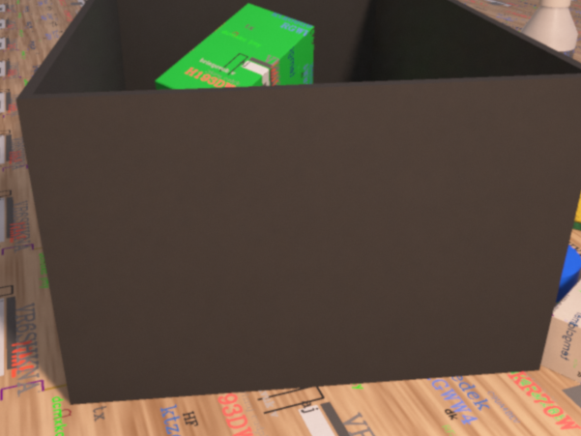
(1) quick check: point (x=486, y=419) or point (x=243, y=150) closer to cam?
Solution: Point (x=243, y=150).
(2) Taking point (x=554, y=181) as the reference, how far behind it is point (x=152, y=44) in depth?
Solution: Approx. 12.1 inches.
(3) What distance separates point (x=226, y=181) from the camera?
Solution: Approx. 12.0 inches.
